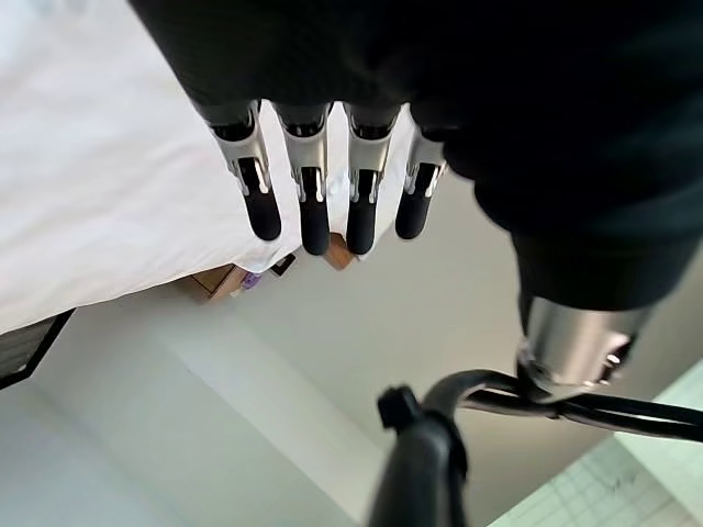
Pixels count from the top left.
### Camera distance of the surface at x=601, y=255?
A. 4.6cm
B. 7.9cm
B.

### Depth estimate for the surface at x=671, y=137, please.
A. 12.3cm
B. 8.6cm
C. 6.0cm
C.

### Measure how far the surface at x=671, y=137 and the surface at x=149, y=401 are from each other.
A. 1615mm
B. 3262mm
A.

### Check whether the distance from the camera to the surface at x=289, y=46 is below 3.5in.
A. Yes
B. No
A.

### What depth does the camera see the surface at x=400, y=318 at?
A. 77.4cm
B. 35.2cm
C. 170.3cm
C.

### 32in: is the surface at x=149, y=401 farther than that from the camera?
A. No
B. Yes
B.

